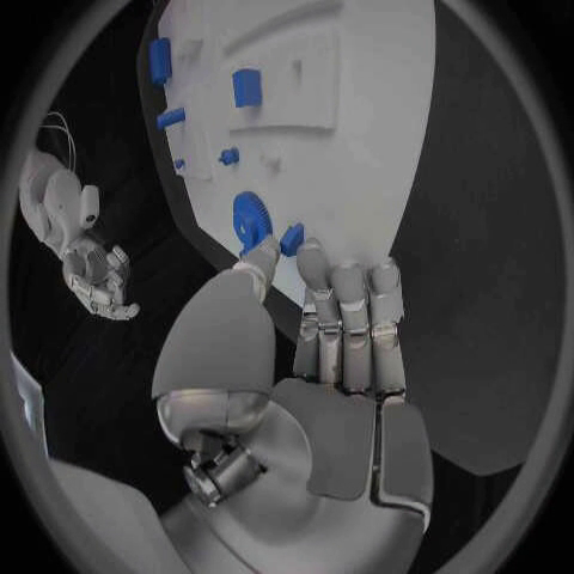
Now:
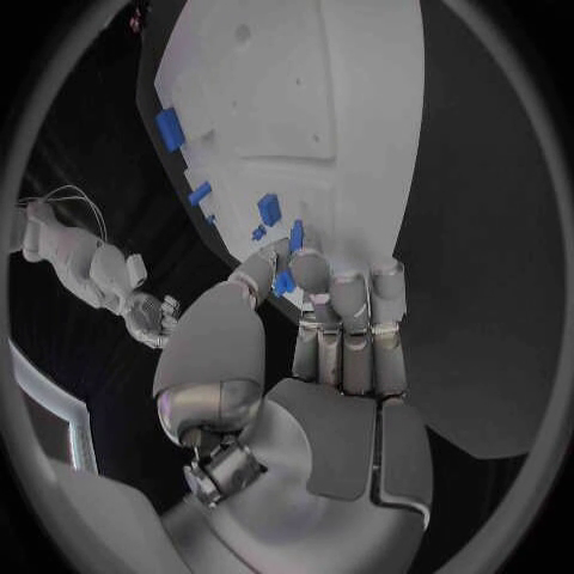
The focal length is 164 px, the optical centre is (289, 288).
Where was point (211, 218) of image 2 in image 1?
[179, 163]
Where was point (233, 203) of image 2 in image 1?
[206, 130]
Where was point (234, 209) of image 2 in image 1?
[206, 139]
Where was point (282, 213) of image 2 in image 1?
[262, 101]
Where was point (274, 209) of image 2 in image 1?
[252, 89]
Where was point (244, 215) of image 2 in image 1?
[215, 143]
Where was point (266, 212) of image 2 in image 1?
[241, 83]
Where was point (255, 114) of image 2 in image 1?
out of view
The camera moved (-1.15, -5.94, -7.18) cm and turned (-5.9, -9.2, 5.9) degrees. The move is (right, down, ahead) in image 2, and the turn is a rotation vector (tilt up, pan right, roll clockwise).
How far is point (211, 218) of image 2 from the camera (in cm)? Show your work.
Match in image 1: (179, 163)
Lens distortion: too large to triangulate
Depth ≈ 27.6 cm
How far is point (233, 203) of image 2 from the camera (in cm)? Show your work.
Match in image 1: (206, 130)
Lens distortion: too large to triangulate
Depth ≈ 21.9 cm
